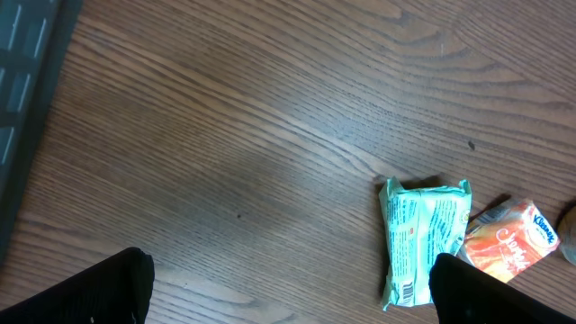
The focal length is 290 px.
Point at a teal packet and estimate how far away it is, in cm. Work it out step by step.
Location: (427, 212)
Opposite edges: (387, 243), (462, 241)
Apparent span = sqrt((462 - 387)^2 + (243 - 241)^2) = 75 px
Actual span: about 6.6 cm
Depth = focal length * actual span / apparent span = 290 * 6.6 / 75 = 25.5 cm
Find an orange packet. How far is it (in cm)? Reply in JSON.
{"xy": [510, 238], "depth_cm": 24.9}
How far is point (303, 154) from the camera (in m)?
0.254
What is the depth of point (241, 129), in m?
0.247
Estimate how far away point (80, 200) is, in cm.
24.2
